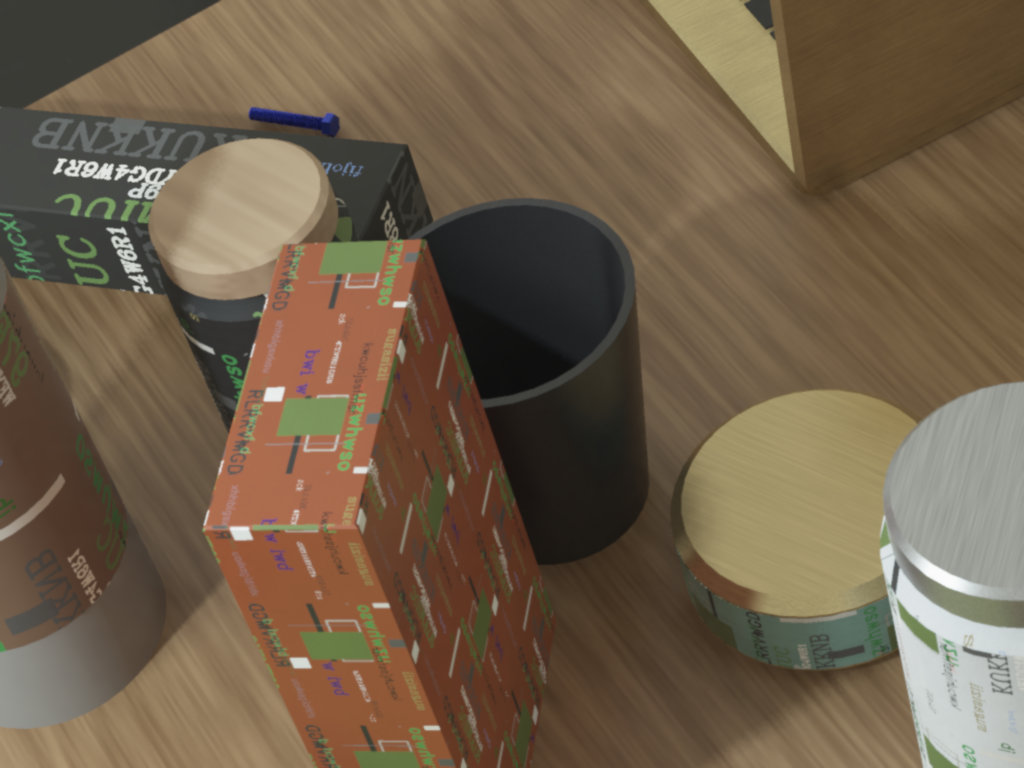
Please give distance of the can near (793, 528) from the bolt near (298, 120).
They're about 294 mm apart.

What is the distance between the box near (379, 522) and the cup near (534, 330), measured point to point?
Straight line: 202 mm.

how much farther is the bolt near (298, 120) compared to the can near (793, 528)
207 mm.

What is the depth value of the point at (99, 51)?
Approximately 2595 mm.

What's the distance from my viewpoint to the cup near (534, 330)?
About 928 mm from the camera.

how far the point at (99, 51) from the point at (62, 167)
Best guess: 1592 mm.

